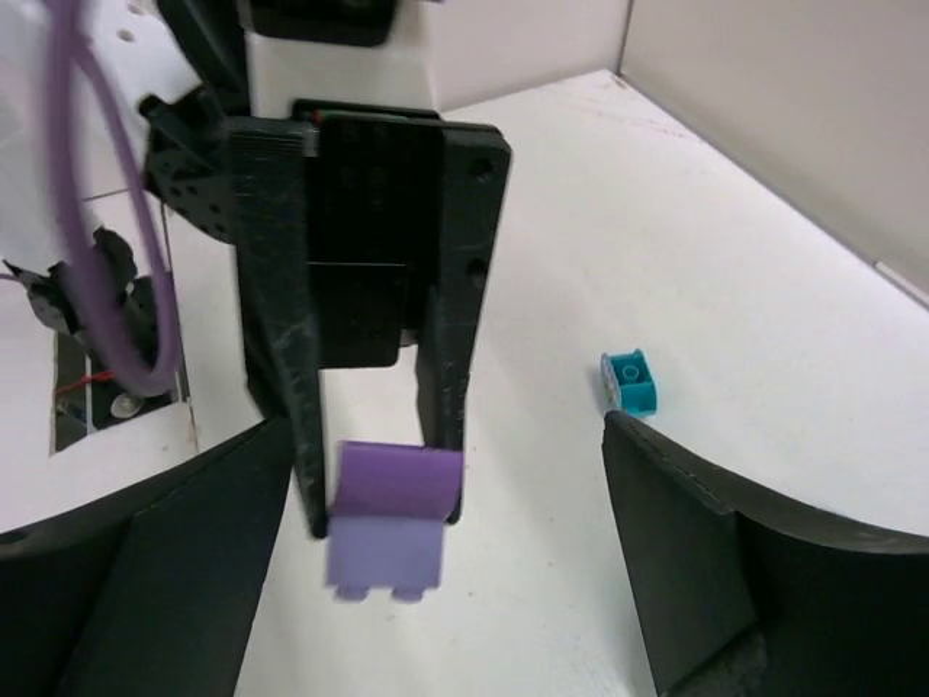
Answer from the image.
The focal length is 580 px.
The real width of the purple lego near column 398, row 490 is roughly 31 millimetres.
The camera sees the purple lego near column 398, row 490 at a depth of 151 millimetres.
